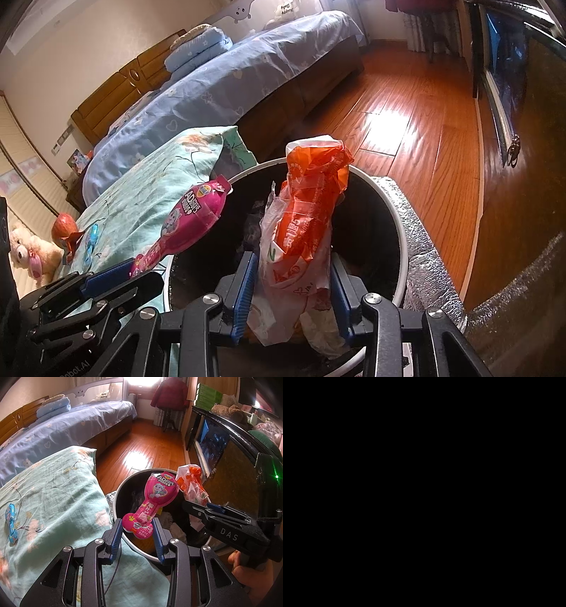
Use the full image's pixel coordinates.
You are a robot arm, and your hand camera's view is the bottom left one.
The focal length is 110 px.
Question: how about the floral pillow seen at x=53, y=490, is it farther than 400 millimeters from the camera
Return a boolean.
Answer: False

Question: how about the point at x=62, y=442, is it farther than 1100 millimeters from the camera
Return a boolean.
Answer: False

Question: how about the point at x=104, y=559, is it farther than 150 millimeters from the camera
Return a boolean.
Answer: False

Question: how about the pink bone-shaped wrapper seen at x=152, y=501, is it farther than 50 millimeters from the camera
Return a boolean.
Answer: True

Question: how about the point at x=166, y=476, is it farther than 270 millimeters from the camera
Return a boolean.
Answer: False

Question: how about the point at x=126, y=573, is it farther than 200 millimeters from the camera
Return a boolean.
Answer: False

